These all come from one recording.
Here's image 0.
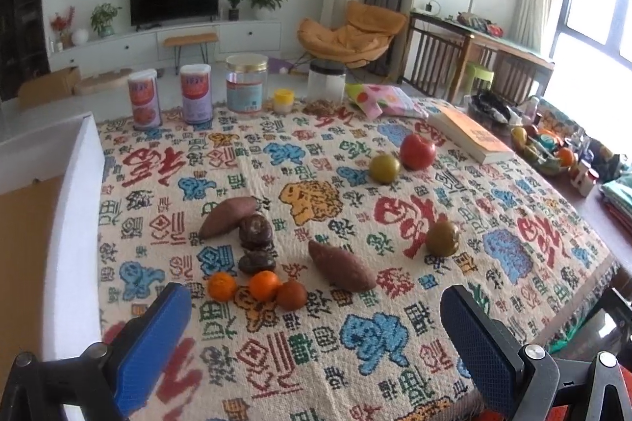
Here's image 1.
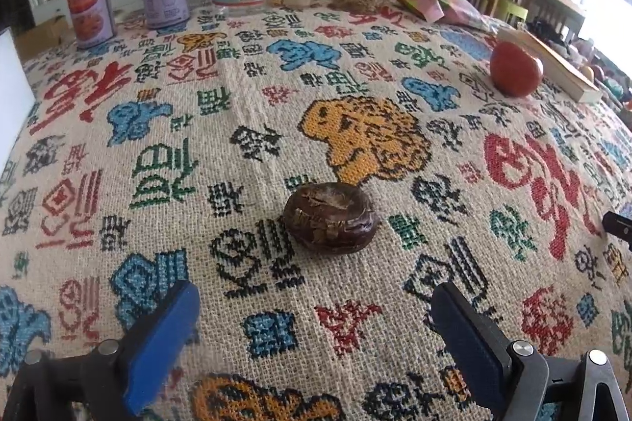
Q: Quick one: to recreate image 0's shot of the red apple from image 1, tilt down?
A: No
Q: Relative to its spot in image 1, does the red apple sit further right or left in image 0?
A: Left
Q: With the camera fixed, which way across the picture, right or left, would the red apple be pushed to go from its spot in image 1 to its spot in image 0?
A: Left
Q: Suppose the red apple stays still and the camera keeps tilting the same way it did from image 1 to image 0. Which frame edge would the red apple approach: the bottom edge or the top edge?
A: The bottom edge
